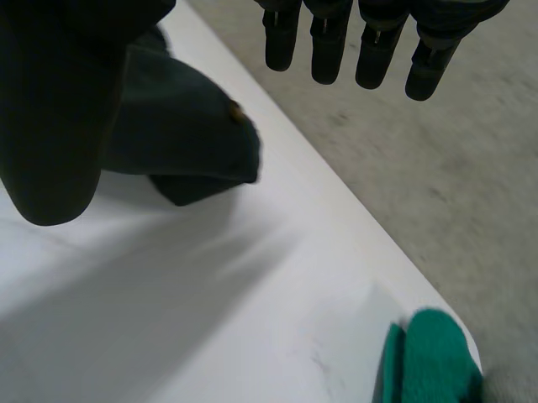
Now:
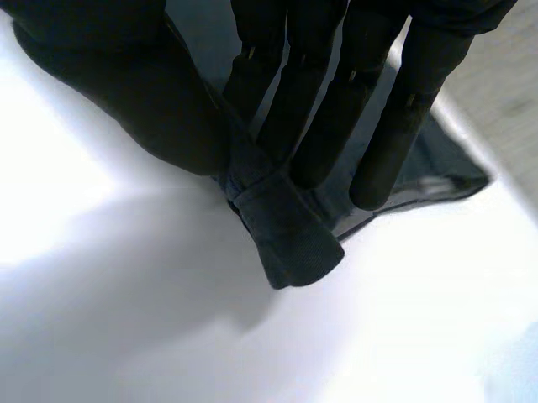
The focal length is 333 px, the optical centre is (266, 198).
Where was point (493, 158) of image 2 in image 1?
[329, 164]
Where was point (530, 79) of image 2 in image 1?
[344, 95]
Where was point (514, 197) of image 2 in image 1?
[348, 196]
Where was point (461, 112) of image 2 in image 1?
[299, 125]
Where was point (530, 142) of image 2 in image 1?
[353, 147]
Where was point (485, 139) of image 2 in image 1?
[321, 148]
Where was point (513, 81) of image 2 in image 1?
[333, 96]
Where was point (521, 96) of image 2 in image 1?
[341, 110]
